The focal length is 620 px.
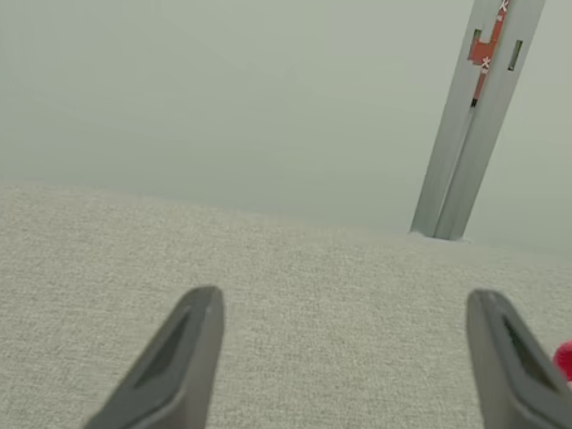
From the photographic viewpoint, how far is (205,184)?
791mm

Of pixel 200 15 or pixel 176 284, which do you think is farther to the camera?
pixel 200 15

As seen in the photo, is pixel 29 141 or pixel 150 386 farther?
pixel 29 141

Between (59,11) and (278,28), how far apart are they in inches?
9.48

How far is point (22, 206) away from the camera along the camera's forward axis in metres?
0.433

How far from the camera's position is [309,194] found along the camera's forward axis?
79.5 cm

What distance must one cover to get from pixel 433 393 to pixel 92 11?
59.2 cm

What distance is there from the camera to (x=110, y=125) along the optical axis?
76.4 centimetres

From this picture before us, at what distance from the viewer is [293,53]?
2.382 ft

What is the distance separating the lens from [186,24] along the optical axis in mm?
716

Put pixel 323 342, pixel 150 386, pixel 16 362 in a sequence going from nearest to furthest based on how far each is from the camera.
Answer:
pixel 150 386 → pixel 16 362 → pixel 323 342

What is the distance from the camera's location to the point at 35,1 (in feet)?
2.325

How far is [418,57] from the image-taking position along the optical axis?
28.57 inches

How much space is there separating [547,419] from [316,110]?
695 mm

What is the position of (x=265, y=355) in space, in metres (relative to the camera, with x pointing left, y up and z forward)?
(0.010, -0.072, 0.308)

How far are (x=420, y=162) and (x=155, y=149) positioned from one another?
329 millimetres

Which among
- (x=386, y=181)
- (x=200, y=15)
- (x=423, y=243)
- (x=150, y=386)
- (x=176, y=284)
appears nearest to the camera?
(x=150, y=386)

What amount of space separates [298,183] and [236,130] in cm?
10.1

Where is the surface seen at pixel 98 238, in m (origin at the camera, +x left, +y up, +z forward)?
(0.119, -0.016, 0.400)

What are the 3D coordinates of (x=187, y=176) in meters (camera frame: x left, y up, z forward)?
(0.122, 0.046, 0.789)

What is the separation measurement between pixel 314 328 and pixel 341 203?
476mm

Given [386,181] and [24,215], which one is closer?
[24,215]

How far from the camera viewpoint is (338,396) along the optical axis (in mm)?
287
